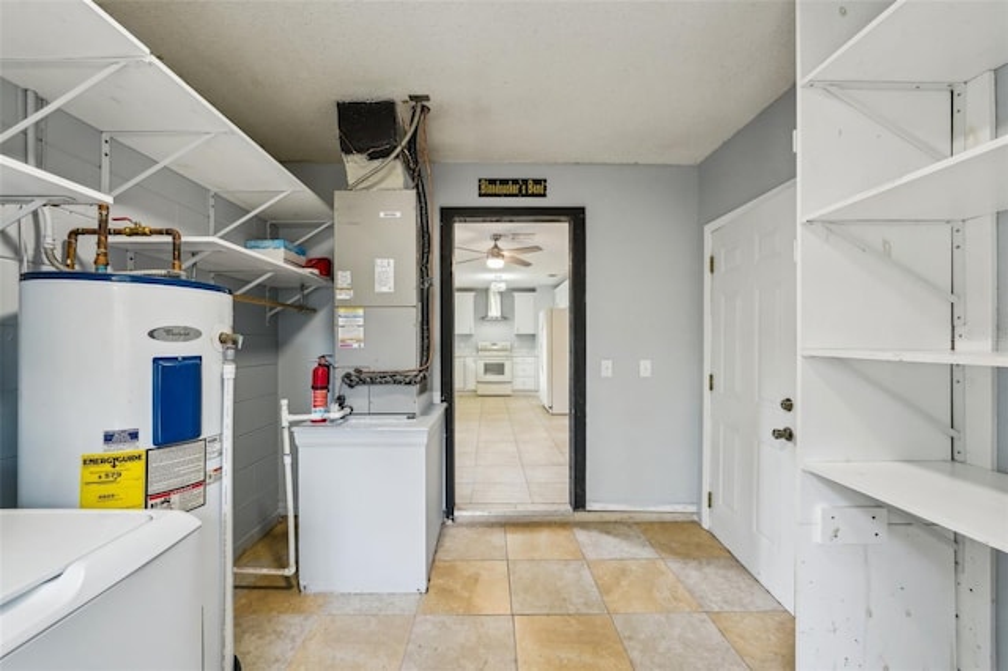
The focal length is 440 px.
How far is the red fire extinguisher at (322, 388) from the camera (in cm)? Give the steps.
Endpoints: (322, 355), (317, 422)
True size ≈ 32.8 cm
Size in pixels = √((322 − 317)² + (422 − 355)²) = 67 px
Depth = focal length × true size / size in pixels = 440 × 32.8 / 67 = 215.4 cm
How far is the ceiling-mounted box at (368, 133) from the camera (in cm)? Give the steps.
Endpoints: (337, 128), (400, 128)
True size ≈ 31.6 cm
Size in pixels = 400 − 337 = 63 px
Depth = focal length × true size / size in pixels = 440 × 31.6 / 63 = 220.7 cm
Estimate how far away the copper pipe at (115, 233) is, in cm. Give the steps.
Endpoints: (64, 246), (181, 248)
True size ≈ 39.1 cm
Size in pixels = √((181 − 64)² + (248 − 246)²) = 117 px
Depth = focal length × true size / size in pixels = 440 × 39.1 / 117 = 147.0 cm
